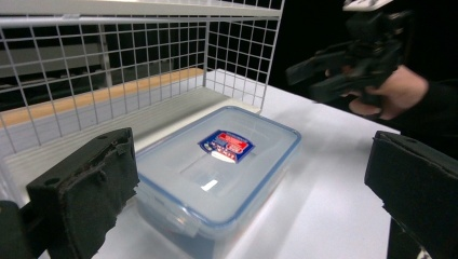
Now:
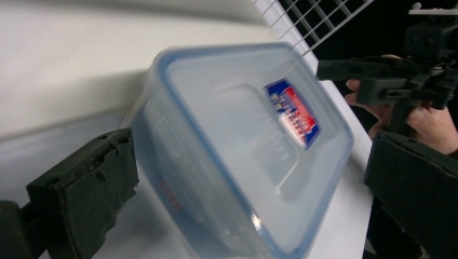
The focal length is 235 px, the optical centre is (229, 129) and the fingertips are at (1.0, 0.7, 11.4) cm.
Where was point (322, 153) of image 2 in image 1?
[259, 159]
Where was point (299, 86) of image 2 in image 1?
[232, 128]
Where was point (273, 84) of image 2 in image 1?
[206, 138]
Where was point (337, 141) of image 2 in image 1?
[278, 146]
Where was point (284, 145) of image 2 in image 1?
[214, 167]
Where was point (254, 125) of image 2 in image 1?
[191, 167]
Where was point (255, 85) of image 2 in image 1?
[192, 144]
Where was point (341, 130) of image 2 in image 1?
[284, 135]
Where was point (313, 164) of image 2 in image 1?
[249, 169]
